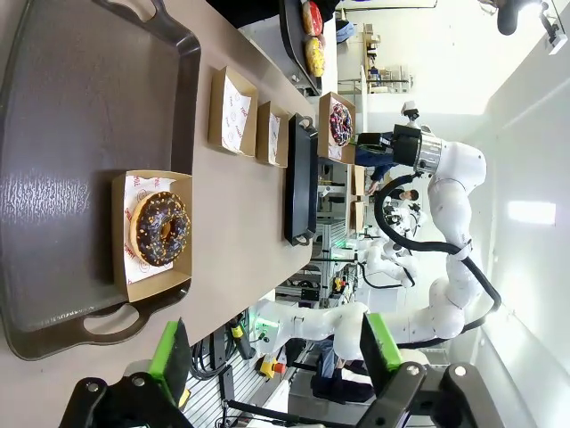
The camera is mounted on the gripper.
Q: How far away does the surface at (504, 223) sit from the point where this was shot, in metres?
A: Around 3.470 m
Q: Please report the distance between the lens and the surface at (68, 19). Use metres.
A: Around 0.237 m
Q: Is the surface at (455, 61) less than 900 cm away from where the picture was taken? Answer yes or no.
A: Yes
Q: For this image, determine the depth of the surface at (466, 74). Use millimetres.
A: Around 4030 mm
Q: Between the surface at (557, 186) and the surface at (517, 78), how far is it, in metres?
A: Around 1.635 m
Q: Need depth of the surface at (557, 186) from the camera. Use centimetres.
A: Around 239.0 cm
